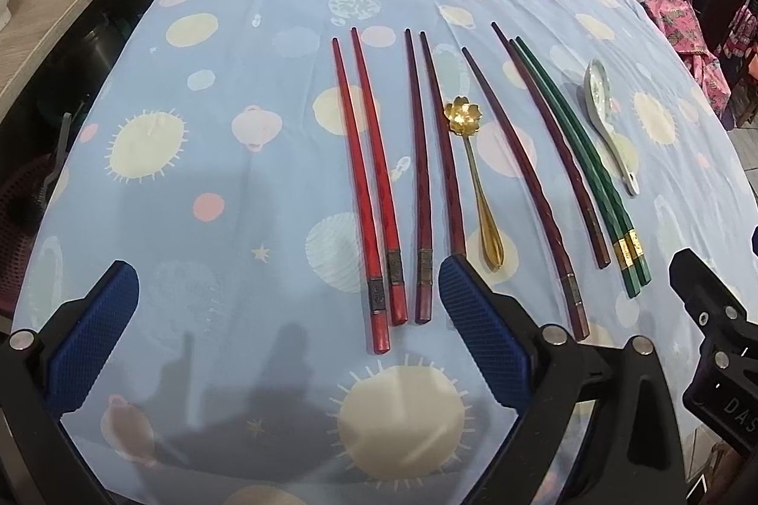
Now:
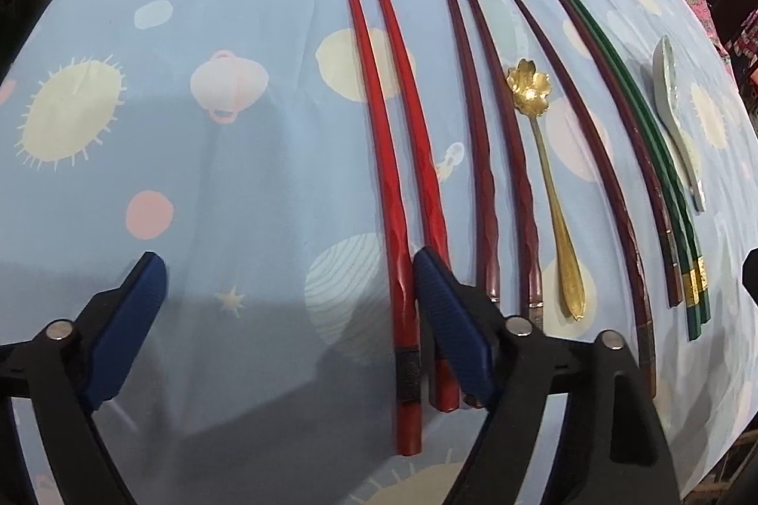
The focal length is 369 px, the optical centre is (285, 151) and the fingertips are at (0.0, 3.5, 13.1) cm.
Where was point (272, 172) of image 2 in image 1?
[286, 179]
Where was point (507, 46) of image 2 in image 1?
[451, 88]
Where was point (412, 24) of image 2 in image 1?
[380, 79]
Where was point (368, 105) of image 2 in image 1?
[347, 137]
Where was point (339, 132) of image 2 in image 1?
[328, 154]
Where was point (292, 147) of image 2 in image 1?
[298, 164]
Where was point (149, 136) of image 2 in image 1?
[206, 160]
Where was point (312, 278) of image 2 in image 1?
[310, 239]
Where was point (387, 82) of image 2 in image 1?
[360, 121]
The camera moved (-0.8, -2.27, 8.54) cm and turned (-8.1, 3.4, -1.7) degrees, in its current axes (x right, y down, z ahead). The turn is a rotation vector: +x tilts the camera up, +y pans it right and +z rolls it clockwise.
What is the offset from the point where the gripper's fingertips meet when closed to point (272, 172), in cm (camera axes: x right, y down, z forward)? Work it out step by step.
Match in image 1: (286, 179)
Lens distortion: small
Corrected for the turn = (286, 179) rotated by (8.1, -3.4, 1.7) degrees = (264, 126)
Disparity in y = 126 - 172 = -46 px
Pixels from centre = 126 - 151 = -25 px
Depth = (focal length * move down - pixels from centre * move ahead) / disparity = (369 * (-2.27) - (-25) * 8.54) / (-46) = (-837.63 - (-213.5)) / (-46) = -624.13 / (-46) = 13.6 cm
Right of the camera = (x - centre x) * depth / focal length = (272 - 285) * 13.6 / 369 = -0.5 cm
Down from the camera = (y - centre y) * depth / focal length = (172 - 151) * 13.6 / 369 = 0.8 cm
Offset = (right, down, depth) - fingertips = (-0.5, 0.8, 13.6) - (0.0, 3.5, 13.1) = (-0.5, -2.7, 0.5) cm
If I closed now, would that point be between the fingertips? no
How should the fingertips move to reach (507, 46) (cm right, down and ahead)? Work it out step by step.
Match in image 1: (451, 88)
Lens distortion: too large to triangulate
Estimated depth ≈ 16.7 cm
Right of the camera ≈ 12.0 cm
Down from the camera ≈ -5.7 cm
Offset = (right, down, depth) - fingertips = (12.0, -5.7, 16.7) - (0.0, 3.5, 13.1) = (12.0, -9.2, 3.6) cm
If I closed now, would that point be between the fingertips? no
